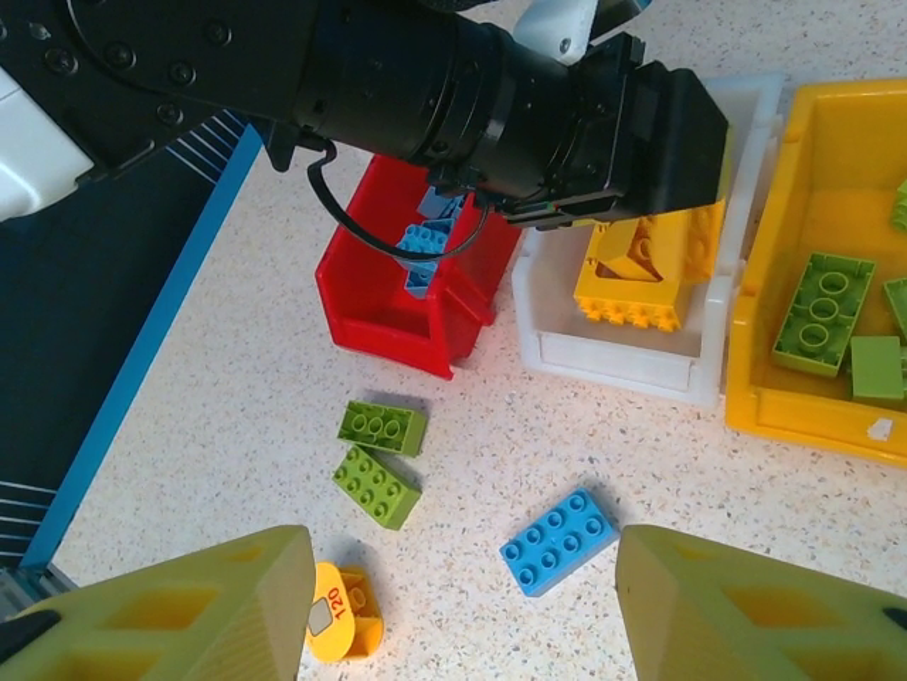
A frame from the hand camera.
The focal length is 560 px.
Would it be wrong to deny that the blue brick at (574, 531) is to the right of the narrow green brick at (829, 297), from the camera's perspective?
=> no
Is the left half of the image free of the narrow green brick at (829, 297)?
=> yes
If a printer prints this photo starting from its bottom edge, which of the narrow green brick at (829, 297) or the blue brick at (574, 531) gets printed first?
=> the blue brick
